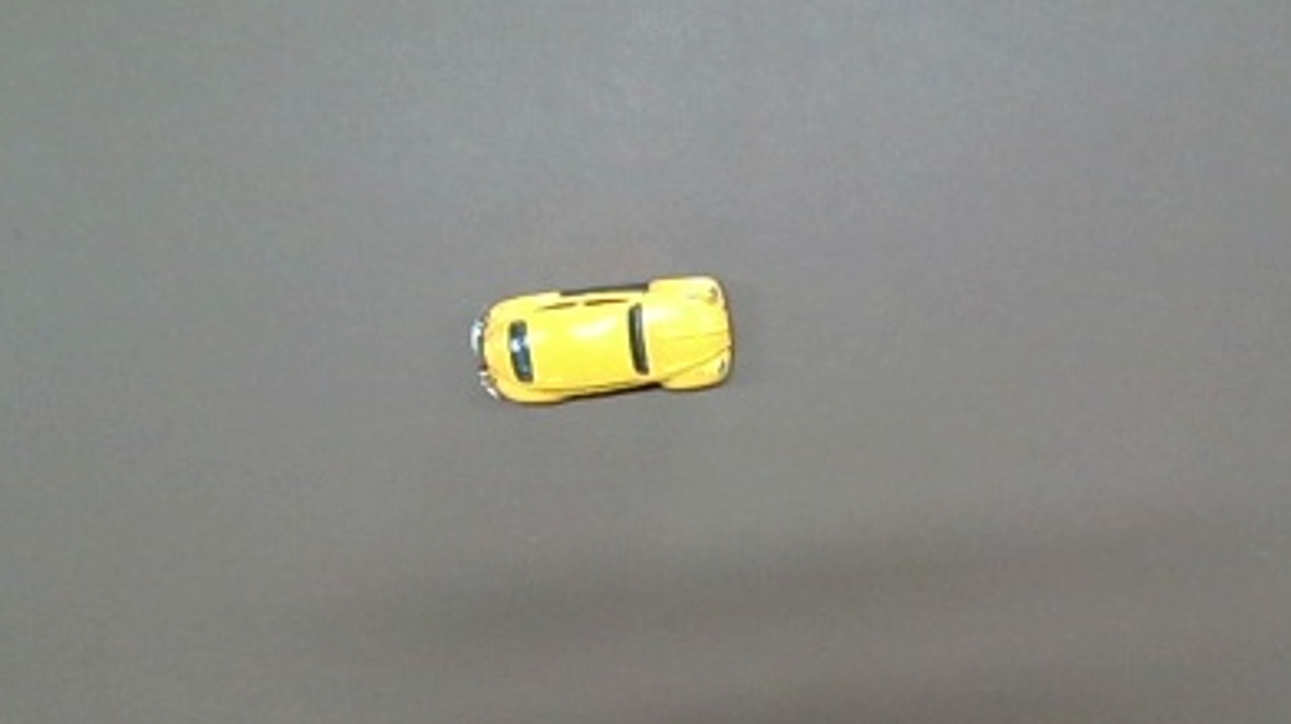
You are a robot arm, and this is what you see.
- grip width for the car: 45 mm
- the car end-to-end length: 108 mm
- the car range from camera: 533 mm
